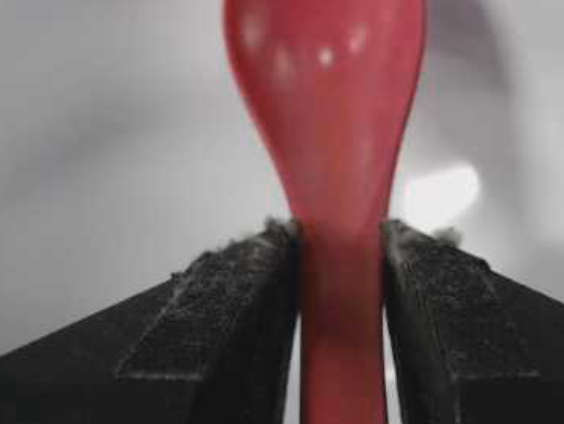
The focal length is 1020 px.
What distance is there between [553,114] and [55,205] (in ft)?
0.343

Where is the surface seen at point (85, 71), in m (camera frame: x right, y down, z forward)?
(-0.041, -0.029, 0.217)

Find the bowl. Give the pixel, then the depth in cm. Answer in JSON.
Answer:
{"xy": [53, 136], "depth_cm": 21.6}

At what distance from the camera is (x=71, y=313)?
0.218m

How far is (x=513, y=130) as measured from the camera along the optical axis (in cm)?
20.6

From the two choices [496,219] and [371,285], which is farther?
[496,219]

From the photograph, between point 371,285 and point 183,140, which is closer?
point 371,285

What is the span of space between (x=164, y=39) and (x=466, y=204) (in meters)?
0.074

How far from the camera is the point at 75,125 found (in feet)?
0.718

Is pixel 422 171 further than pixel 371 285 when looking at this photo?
Yes

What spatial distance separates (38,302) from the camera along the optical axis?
0.214m

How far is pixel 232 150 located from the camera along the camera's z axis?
23.6cm

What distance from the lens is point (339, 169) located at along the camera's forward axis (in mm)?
176

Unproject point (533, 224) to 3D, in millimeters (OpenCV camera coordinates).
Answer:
(51, 3, 202)

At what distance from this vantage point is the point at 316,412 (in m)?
0.159

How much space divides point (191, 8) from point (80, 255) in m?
0.058

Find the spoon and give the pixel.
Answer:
(327, 25)

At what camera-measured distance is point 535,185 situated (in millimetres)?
202

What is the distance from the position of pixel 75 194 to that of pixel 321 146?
0.067 meters
